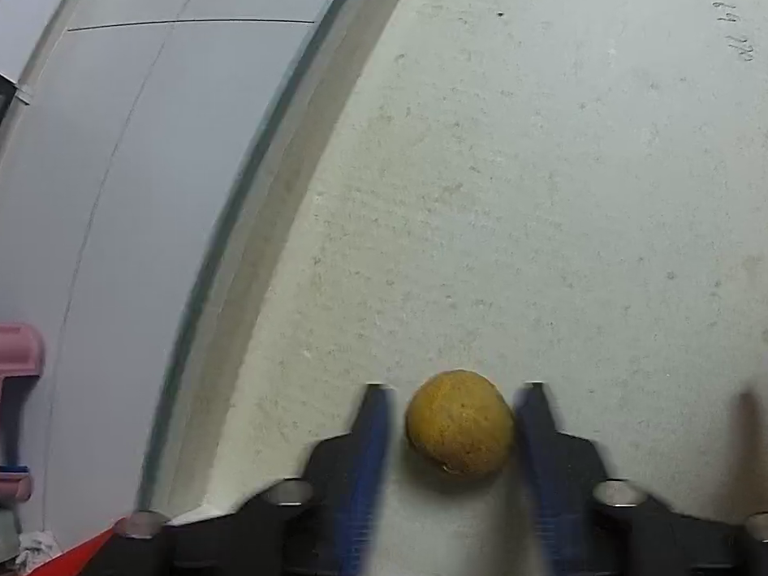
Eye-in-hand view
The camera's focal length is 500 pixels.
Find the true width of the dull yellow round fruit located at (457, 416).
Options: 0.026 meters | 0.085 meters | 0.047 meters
0.026 meters

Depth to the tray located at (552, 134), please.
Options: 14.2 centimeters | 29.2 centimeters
14.2 centimeters

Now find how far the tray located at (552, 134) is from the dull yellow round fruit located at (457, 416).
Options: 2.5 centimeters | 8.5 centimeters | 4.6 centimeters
8.5 centimeters

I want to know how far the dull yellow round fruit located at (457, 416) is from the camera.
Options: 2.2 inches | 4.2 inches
4.2 inches

